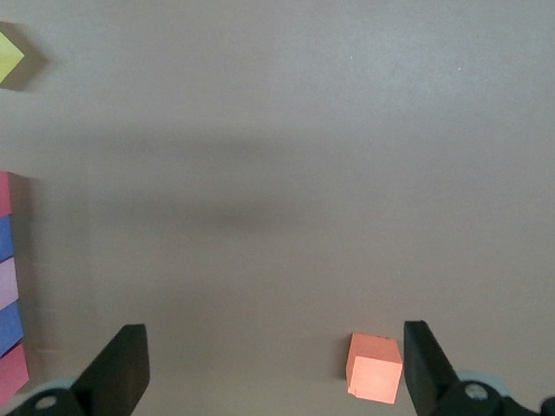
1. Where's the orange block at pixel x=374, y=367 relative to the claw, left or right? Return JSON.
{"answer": "right"}
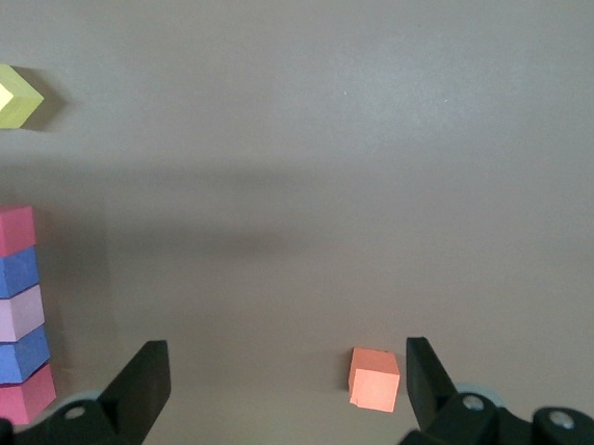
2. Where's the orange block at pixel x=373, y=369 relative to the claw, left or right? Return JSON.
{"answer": "right"}
